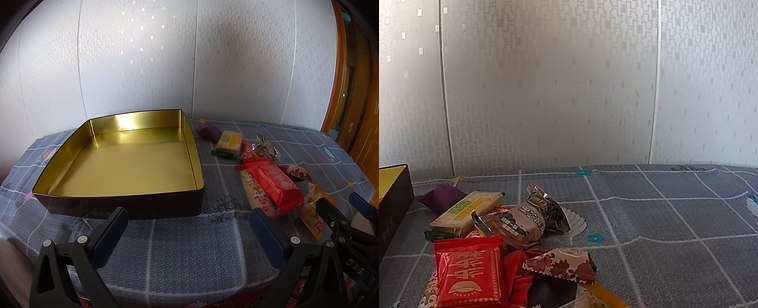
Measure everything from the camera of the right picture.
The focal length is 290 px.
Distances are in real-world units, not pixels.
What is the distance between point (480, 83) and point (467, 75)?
0.027m

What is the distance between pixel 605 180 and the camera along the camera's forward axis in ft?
1.436

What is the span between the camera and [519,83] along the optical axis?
0.491 meters

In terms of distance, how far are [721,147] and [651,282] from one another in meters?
0.486

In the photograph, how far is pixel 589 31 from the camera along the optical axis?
0.485 metres

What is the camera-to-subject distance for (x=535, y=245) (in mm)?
260

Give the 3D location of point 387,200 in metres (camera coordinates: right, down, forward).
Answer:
(-0.213, 0.042, 0.285)

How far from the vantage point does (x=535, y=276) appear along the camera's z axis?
0.625 feet

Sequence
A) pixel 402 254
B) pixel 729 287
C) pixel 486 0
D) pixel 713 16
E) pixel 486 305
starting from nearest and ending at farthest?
pixel 486 305, pixel 729 287, pixel 402 254, pixel 486 0, pixel 713 16

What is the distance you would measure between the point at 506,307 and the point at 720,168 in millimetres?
513

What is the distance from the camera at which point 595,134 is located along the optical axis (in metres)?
0.539

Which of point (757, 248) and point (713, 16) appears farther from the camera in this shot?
point (713, 16)

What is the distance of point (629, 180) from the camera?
0.444 m

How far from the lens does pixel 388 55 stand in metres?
0.425

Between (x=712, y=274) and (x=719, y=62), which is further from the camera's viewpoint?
(x=719, y=62)

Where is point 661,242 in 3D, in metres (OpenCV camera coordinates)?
(0.101, 0.090, 0.282)

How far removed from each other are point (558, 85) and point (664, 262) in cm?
35.5

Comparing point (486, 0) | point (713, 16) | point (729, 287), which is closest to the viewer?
point (729, 287)

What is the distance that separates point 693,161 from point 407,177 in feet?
1.821

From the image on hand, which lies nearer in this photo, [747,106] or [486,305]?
[486,305]

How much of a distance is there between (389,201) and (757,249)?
0.442 m

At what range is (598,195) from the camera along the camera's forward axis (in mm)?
391

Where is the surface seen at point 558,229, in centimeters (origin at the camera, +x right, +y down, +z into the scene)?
(-1.0, 8.1, 29.7)
